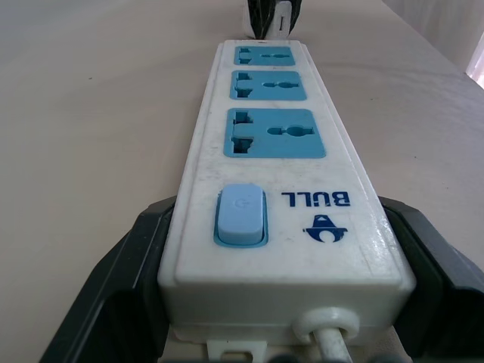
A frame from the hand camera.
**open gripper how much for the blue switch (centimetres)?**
1.3 centimetres

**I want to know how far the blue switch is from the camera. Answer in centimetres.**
7.1 centimetres

